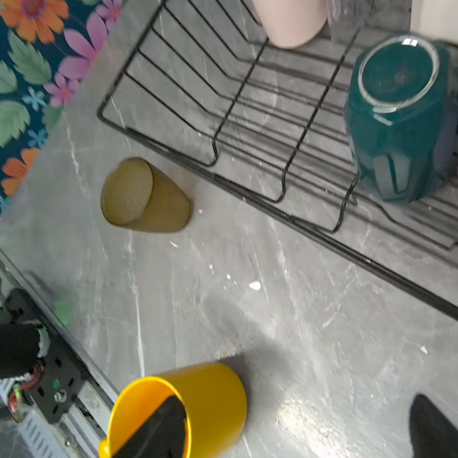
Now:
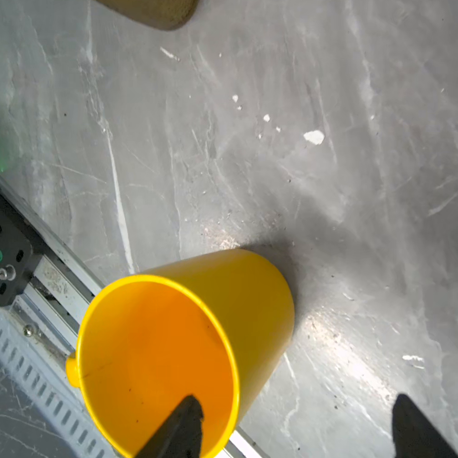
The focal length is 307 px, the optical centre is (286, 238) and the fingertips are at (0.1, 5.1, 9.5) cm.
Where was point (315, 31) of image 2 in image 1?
[252, 228]
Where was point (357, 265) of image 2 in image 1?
[285, 365]
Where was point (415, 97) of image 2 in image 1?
[307, 259]
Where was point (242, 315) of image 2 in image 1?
[211, 407]
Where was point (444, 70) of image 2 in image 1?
[320, 243]
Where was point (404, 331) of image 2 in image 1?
[319, 410]
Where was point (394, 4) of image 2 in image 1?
[292, 212]
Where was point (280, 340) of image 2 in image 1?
[237, 427]
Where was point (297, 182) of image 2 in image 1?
[246, 314]
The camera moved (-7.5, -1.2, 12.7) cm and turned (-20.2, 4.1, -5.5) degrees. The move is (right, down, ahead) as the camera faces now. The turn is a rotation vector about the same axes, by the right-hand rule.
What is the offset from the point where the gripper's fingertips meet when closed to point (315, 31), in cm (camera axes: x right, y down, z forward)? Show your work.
Same point in image 1: (252, 228)
Lens distortion: small
With the camera's turn undone = (252, 228) rotated by (20.2, -4.1, 5.5) degrees = (232, 108)
Disparity in x = 232 - 315 = -83 px
Pixels from centre = 232 - 286 = -54 px
Depth = (focal length · move right - pixels from centre · move ahead) / disparity = (307 · (-7.5) - (-54) · 12.7) / (-83) = (-2302.5 - (-685.8)) / (-83) = -1616.7 / (-83) = 19.5 cm
Right of the camera ≈ 1.8 cm
Down from the camera ≈ -12.3 cm
Offset = (right, down, depth) - fingertips = (1.8, -12.3, 19.5) - (0.1, 5.1, 9.5) = (1.7, -17.4, 10.0) cm
Between the fingers? no
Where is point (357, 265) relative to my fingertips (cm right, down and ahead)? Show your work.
Same point in image 1: (285, 365)
Lens distortion: small
With the camera's turn undone = (285, 365) rotated by (20.2, -4.1, 5.5) degrees = (257, 249)
Disparity in x = 257 - 357 = -100 px
Pixels from centre = 257 - 286 = -29 px
Depth = (focal length · move right - pixels from centre · move ahead) / disparity = (307 · (-7.5) - (-29) · 12.7) / (-100) = (-2302.5 - (-368.3)) / (-100) = -1934.2 / (-100) = 19.3 cm
Right of the camera = (x - centre x) · depth / focal length = (357 - 286) · 19.3 / 307 = 4.5 cm
Down from the camera = (y - centre y) · depth / focal length = (265 - 238) · 19.3 / 307 = 1.7 cm
Offset = (right, down, depth) - fingertips = (4.5, 1.7, 19.3) - (0.1, 5.1, 9.5) = (4.4, -3.4, 9.8) cm
Between the fingers? no
